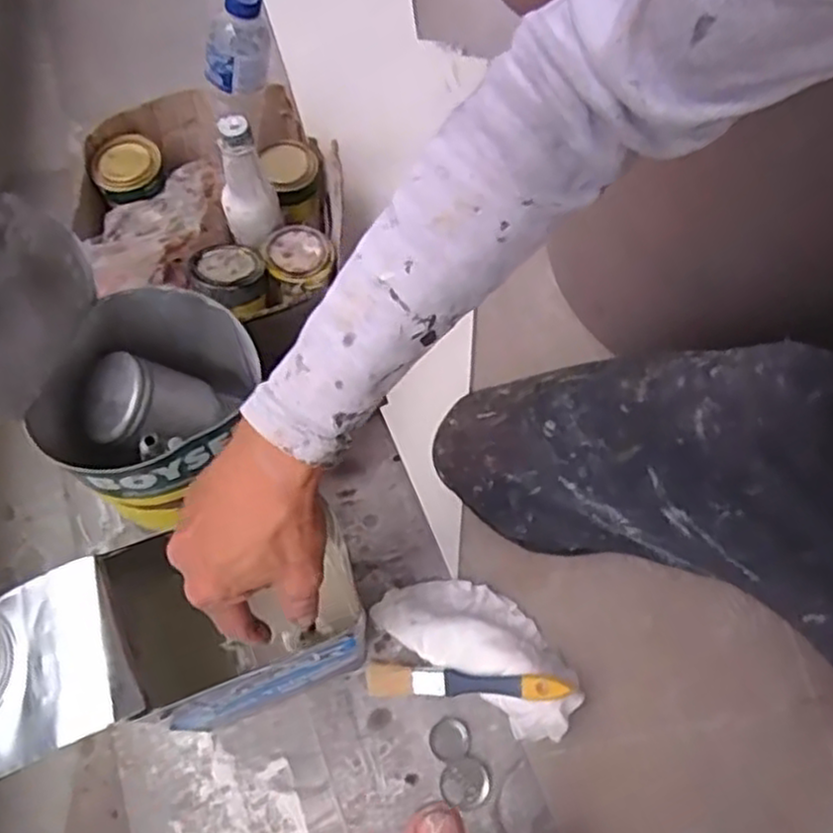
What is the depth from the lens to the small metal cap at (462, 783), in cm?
63.1
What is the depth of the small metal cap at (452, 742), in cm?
64.2
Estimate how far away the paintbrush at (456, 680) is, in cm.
63.3
